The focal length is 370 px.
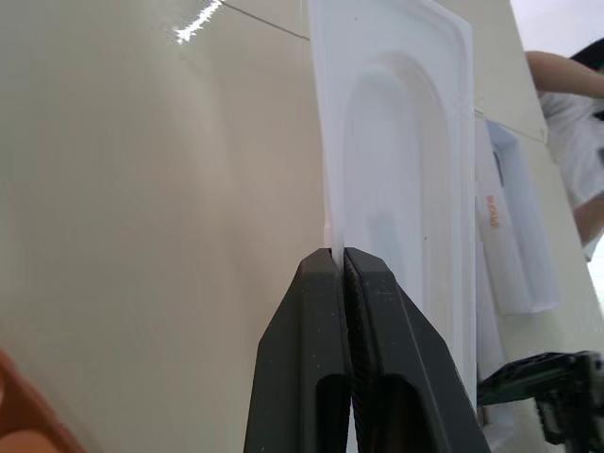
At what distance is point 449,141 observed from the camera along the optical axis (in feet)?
0.526

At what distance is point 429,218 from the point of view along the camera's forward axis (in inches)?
6.16

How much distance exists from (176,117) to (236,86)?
0.135 feet

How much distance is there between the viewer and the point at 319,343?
0.062 metres

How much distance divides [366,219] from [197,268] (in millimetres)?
68

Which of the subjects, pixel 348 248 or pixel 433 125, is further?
pixel 433 125

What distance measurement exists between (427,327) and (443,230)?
10.3 centimetres

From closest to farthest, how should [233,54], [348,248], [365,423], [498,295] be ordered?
[365,423] < [348,248] < [233,54] < [498,295]

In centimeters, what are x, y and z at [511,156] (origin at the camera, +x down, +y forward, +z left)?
(-7.7, 39.7, -22.2)

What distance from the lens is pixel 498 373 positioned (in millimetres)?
239

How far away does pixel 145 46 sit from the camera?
0.510 ft

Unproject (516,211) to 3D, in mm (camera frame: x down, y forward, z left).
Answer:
(-16, 384, -220)

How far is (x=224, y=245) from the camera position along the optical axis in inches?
6.15

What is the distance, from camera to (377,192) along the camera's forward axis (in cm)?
14.1

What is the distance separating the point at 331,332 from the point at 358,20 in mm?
100

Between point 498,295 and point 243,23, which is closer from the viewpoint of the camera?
point 243,23

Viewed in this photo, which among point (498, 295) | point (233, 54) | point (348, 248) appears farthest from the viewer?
point (498, 295)

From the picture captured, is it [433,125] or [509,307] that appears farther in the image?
[509,307]

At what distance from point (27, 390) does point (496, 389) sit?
246mm

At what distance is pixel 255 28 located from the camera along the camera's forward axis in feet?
0.666

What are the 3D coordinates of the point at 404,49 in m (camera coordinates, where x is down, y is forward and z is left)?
(-0.065, 0.136, -0.036)

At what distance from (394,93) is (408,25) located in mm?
24

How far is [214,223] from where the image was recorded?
0.156m
